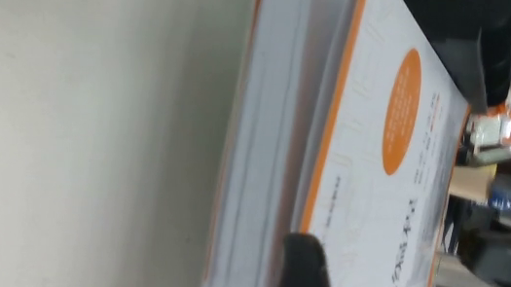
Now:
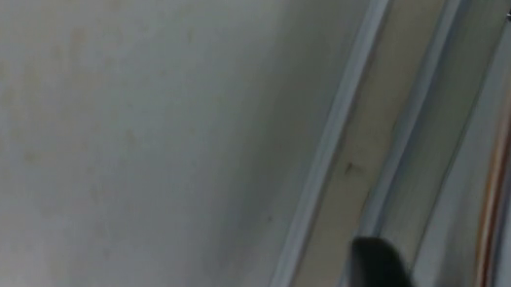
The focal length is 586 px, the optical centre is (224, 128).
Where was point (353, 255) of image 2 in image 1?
on the gripper
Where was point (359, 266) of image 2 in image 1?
on the gripper
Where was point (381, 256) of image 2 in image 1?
on the gripper
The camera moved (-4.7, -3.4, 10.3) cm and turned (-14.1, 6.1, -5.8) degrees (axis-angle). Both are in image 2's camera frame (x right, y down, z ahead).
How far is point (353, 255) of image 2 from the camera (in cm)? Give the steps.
In image 1: it moves with the camera, so can't triangulate
Depth by eye ≈ 10.1 cm
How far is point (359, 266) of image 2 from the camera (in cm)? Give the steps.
In image 1: it moves with the camera, so can't triangulate
Depth by eye ≈ 9.6 cm
